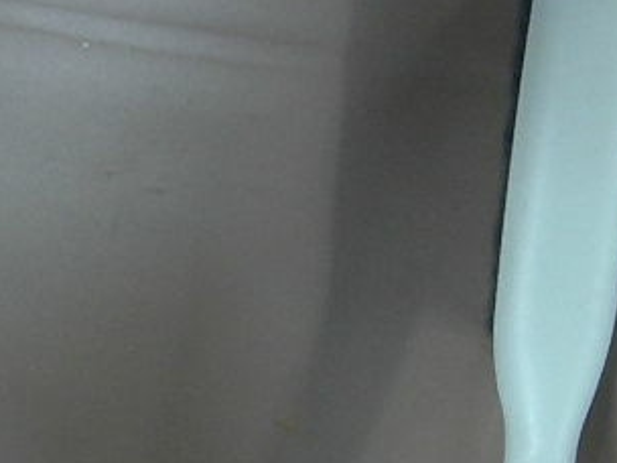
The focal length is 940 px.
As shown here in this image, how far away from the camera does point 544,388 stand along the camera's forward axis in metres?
0.310

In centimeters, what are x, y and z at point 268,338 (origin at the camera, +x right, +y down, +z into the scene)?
(-1.6, 4.3, 37.7)

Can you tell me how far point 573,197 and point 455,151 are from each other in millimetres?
66

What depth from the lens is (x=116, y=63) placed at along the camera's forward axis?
0.350 m

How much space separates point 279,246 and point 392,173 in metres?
0.053

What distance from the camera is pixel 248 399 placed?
0.386 meters

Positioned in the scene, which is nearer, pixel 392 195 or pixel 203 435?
pixel 392 195

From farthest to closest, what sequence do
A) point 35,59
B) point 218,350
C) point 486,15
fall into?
point 218,350 > point 35,59 > point 486,15

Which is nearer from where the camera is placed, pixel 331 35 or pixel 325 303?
pixel 331 35

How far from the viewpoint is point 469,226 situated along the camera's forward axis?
1.162 feet

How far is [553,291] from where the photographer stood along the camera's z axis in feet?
0.985

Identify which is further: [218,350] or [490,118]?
[218,350]

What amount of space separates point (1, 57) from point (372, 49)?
0.460 feet

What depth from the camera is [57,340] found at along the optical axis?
387 millimetres

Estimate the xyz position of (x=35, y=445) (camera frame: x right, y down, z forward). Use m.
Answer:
(-0.117, 0.092, 0.403)

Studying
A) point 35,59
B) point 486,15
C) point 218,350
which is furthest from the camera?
point 218,350

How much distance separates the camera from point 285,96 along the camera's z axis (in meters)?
0.347

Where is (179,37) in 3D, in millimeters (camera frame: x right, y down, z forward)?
(-47, -71, 345)

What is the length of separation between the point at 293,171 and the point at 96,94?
0.262ft

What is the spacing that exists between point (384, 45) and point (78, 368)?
18.2 cm

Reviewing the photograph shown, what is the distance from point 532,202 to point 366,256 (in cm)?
8.8

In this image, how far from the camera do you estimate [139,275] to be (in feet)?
1.229

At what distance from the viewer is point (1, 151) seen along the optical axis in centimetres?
36.5
